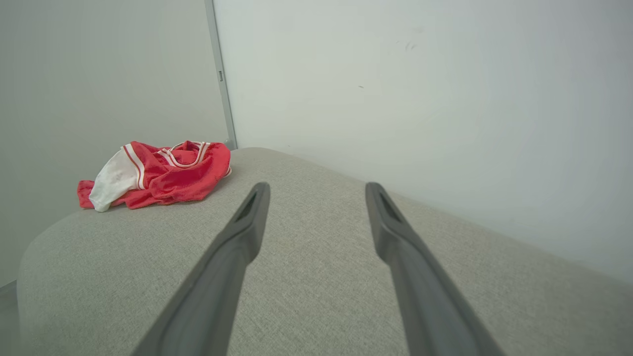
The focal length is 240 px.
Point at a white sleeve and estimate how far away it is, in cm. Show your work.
Pixel: (117, 177)
Edges: (89, 196), (134, 164)
Size in pixels = √((134 − 89)² + (196 − 164)²) = 55 px
Real size ≈ 9.2 cm
Depth = focal length × real size / size in pixels = 240 × 9.2 / 55 = 40.1 cm
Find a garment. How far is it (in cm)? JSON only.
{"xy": [163, 176], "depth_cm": 40.7}
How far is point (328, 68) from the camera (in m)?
0.633
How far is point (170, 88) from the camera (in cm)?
79.4
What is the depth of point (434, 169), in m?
0.543
